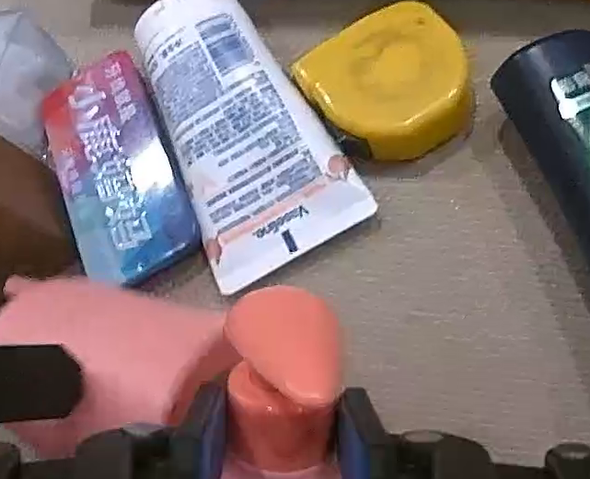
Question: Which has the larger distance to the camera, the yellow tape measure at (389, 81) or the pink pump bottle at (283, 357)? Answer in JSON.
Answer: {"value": "yellow tape measure"}

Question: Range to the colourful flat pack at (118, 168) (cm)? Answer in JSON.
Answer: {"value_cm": 21.7}

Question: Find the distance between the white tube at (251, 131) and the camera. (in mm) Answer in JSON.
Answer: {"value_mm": 201}

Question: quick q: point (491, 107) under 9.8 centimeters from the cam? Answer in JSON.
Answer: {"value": false}

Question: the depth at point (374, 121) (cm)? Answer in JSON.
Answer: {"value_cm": 18.8}

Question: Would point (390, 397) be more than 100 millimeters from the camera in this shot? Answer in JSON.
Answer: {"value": true}

